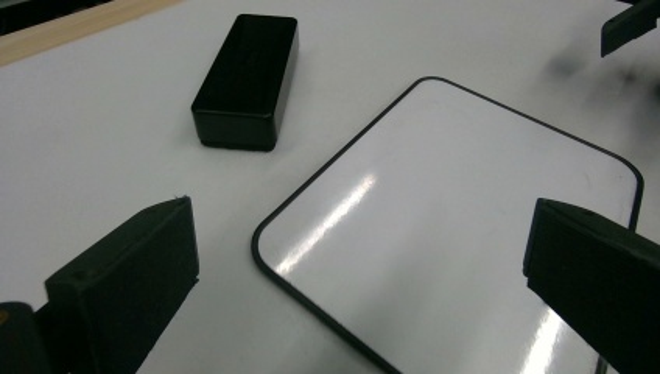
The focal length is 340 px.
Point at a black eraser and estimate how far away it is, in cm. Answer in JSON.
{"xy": [238, 103], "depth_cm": 20.1}
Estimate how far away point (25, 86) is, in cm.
24.4
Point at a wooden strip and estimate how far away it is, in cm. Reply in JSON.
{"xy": [47, 35], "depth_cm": 29.1}
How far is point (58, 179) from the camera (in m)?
0.194
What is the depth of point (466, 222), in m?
0.186
